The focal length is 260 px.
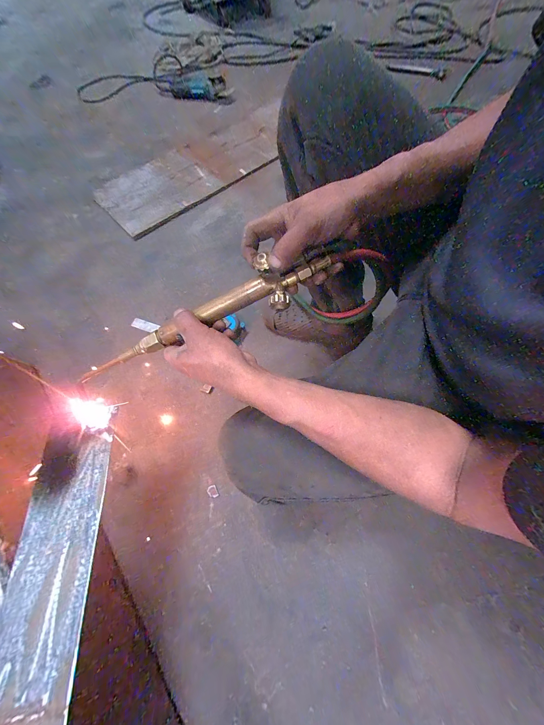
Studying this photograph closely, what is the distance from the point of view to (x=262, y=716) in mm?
422

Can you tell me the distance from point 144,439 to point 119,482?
0.318 ft

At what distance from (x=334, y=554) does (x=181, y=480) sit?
343mm

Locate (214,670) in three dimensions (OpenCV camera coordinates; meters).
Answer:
(-0.097, 0.517, 0.439)

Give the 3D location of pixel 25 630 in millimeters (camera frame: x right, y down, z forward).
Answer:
(-291, 317, 309)

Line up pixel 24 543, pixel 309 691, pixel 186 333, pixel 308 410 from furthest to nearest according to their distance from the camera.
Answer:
pixel 309 691 → pixel 24 543 → pixel 186 333 → pixel 308 410

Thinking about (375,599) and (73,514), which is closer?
(73,514)

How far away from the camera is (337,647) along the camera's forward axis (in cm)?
46.0

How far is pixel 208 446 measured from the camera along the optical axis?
1.940 feet

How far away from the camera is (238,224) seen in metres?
0.92

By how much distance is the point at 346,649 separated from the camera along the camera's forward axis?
18.10 inches

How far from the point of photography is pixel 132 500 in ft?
1.79

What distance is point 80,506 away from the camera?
364 mm

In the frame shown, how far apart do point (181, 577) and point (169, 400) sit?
1.156ft

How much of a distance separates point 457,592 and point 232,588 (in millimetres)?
416

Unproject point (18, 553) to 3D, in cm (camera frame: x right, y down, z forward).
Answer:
(-33.4, 25.2, 34.5)

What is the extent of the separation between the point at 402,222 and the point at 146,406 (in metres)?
0.63

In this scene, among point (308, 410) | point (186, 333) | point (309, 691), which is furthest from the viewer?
point (309, 691)

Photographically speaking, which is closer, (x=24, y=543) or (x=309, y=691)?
(x=24, y=543)

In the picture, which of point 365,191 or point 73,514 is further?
point 73,514

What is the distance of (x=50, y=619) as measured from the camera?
0.31 m

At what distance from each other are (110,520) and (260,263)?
1.884ft

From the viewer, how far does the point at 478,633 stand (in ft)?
1.52
